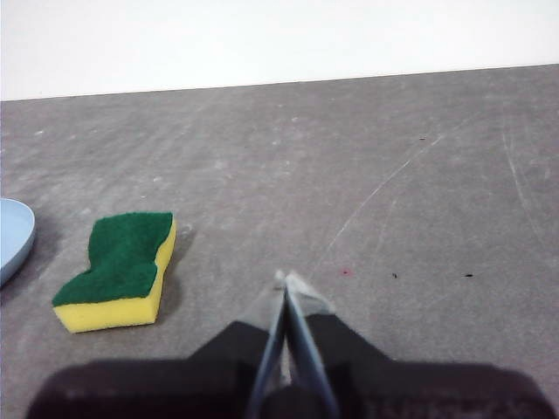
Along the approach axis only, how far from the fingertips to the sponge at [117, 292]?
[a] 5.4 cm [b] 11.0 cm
[b]
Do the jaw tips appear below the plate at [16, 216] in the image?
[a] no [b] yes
[b]
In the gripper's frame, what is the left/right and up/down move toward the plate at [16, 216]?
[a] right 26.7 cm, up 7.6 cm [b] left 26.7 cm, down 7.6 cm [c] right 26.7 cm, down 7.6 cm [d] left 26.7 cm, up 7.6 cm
[b]
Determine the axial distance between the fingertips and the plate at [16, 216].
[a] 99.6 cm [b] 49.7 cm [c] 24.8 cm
[c]
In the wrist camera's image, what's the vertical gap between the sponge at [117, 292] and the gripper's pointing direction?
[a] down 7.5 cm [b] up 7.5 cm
[a]
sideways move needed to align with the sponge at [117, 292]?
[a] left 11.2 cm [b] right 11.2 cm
[a]
